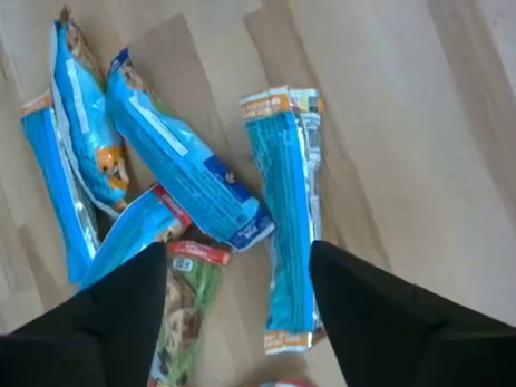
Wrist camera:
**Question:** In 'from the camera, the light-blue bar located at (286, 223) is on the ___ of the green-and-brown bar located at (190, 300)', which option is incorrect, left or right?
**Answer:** left

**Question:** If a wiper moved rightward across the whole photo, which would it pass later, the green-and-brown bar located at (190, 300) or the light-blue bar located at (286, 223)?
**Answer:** the light-blue bar

